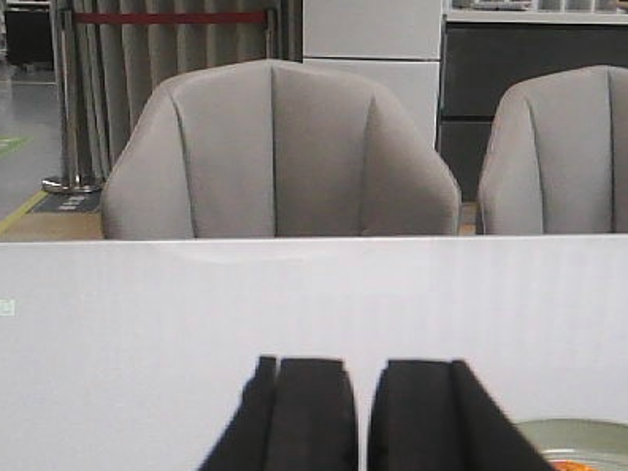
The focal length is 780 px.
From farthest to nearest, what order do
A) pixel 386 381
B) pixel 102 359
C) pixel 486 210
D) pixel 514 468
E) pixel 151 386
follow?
1. pixel 486 210
2. pixel 102 359
3. pixel 151 386
4. pixel 386 381
5. pixel 514 468

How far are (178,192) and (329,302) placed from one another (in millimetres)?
454

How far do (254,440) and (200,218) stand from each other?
1.04 m

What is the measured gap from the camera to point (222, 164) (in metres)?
1.14

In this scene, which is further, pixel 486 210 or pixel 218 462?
pixel 486 210

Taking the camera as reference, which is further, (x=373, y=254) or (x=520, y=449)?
(x=373, y=254)

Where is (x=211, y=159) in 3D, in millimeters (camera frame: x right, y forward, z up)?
(-147, 1132, 110)

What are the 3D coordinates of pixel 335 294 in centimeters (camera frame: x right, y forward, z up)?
(2.0, 72.4, -5.5)

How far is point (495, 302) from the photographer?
706 mm

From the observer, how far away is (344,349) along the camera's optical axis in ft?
2.02

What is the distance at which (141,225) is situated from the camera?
104.3cm

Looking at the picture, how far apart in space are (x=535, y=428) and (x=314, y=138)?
76.4 centimetres

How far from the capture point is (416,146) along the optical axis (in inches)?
43.87

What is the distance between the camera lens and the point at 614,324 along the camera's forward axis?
65.8cm

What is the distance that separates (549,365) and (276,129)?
685mm

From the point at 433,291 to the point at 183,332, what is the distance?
23.8 cm

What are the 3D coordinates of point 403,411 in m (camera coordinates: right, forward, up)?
(0.011, 0.099, -0.023)

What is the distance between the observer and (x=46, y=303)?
70.4 centimetres

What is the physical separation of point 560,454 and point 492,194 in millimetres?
692

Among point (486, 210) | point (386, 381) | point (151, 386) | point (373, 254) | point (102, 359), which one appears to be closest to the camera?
point (386, 381)

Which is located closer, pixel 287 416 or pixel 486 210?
pixel 287 416

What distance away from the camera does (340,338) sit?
25.00 inches

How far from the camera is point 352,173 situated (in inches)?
45.10
